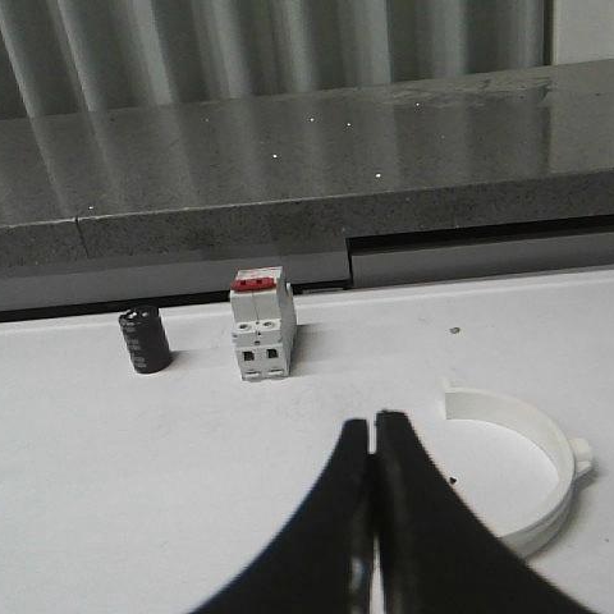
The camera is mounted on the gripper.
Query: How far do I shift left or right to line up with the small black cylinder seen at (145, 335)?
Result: Just about 6.9 inches left.
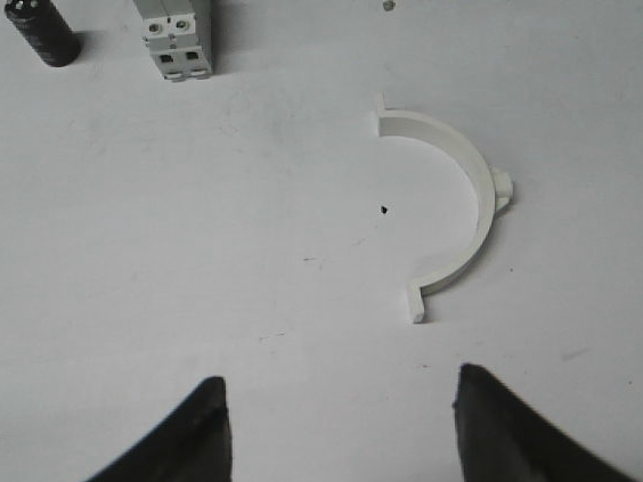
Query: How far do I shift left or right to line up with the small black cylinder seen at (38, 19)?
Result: Just about 8.0 inches left.
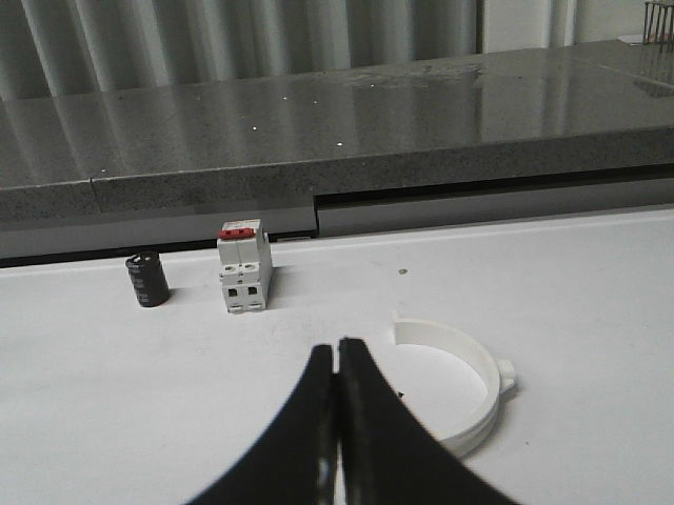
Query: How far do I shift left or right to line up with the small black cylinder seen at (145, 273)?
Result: Just about 7.0 inches left.
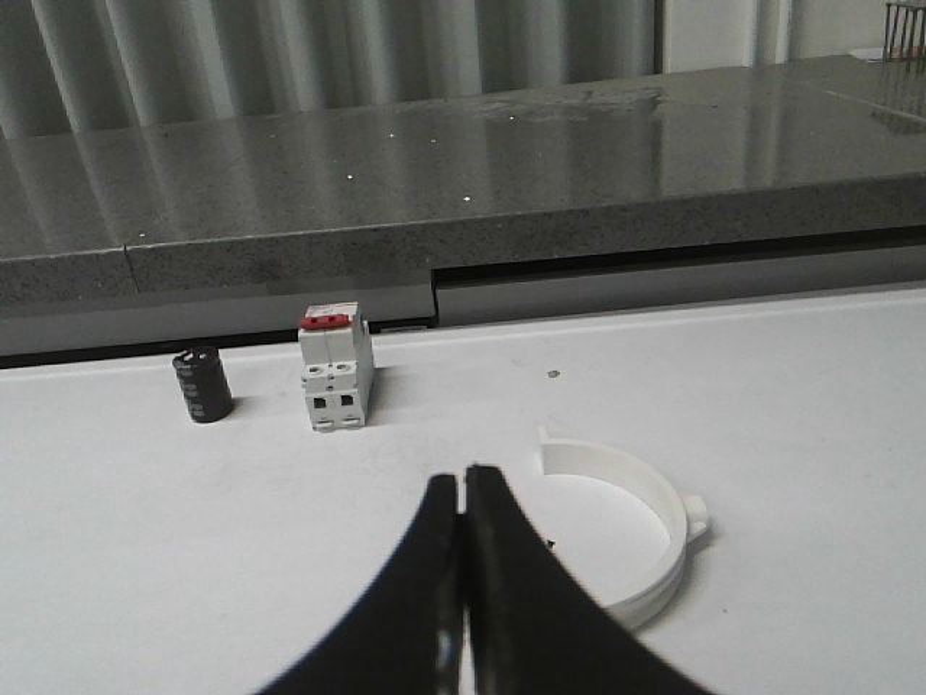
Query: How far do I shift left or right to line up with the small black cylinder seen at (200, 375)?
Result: Just about 7.0 inches left.
